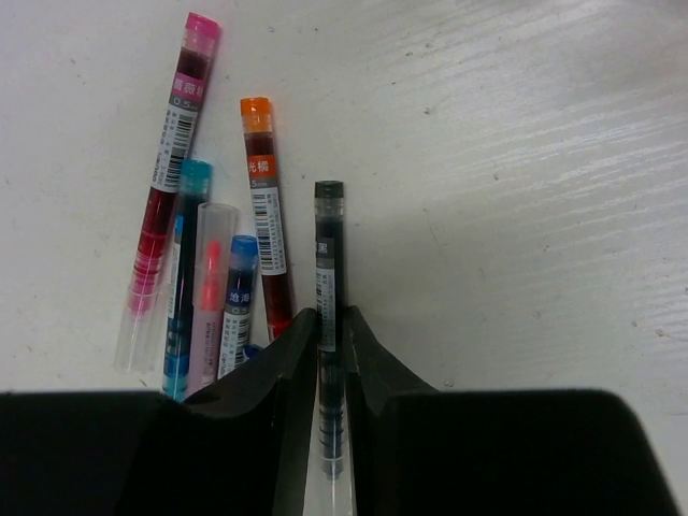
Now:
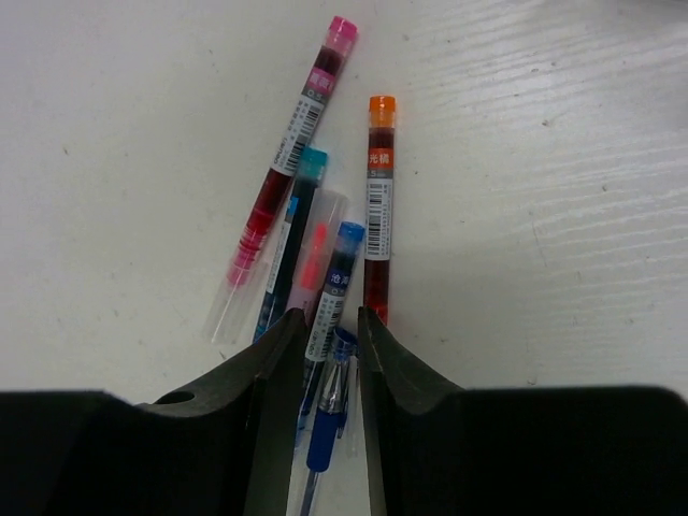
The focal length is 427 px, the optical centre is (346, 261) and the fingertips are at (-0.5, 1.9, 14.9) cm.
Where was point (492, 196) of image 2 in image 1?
[384, 195]
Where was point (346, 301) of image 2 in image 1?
[253, 318]
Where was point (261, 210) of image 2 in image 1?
[149, 232]
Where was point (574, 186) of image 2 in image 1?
[465, 177]
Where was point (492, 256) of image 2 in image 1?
[392, 258]
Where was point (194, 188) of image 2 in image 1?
[81, 212]
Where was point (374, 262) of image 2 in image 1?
[271, 277]
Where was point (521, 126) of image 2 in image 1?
[404, 117]
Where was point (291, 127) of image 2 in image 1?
[164, 140]
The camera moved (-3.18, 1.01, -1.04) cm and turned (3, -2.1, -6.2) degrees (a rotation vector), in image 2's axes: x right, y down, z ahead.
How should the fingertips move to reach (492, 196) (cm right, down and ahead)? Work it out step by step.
In image 1: (384, 195)
Lens distortion: small
Corrected for the turn = (384, 195) rotated by (-3, 2.1, 6.2) degrees = (405, 223)
Shift in x = 405 − 492 = -87 px
Pixels from centre = 405 − 346 = 59 px
Depth = (focal length × move right − pixels from centre × move ahead) ÷ shift = (427 × (-3.18) − 59 × (-1.04)) ÷ (-87) = (-1357.86 − (-61.36)) ÷ (-87) = -1296.5 ÷ (-87) = 14.9 cm
Right of the camera = (x − centre x) × depth ÷ focal length = (492 − 346) × 14.9 ÷ 427 = 5.1 cm
Down from the camera = (y − centre y) × depth ÷ focal length = (196 − 261) × 14.9 ÷ 427 = -2.3 cm
Offset = (right, down, depth) − fingertips = (5.1, -2.3, 14.9) − (-0.5, 1.9, 14.9) = (5.6, -4.2, 0.0) cm
If I closed now, would that point be between the fingertips? no
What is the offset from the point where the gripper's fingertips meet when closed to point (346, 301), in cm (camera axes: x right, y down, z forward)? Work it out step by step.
In image 1: (253, 318)
Lens distortion: small
Corrected for the turn = (253, 318) rotated by (-3, 2.1, 6.2) degrees = (262, 331)
Shift in x = 262 − 346 = -84 px
Pixels from centre = 262 − 346 = -84 px
Depth = (focal length × move right − pixels from centre × move ahead) ÷ shift = (427 × (-3.18) − (-84) × (-1.04)) ÷ (-84) = (-1357.86 − 87.36) ÷ (-84) = -1445.22 ÷ (-84) = 17.2 cm
Right of the camera = (x − centre x) × depth ÷ focal length = (346 − 346) × 17.2 ÷ 427 = 0.0 cm
Down from the camera = (y − centre y) × depth ÷ focal length = (301 − 261) × 17.2 ÷ 427 = 1.6 cm
Offset = (right, down, depth) − fingertips = (0.0, 1.6, 17.2) − (-0.5, 1.9, 14.9) = (0.5, -0.3, 2.3) cm
If I closed now, would that point be between the fingertips? no
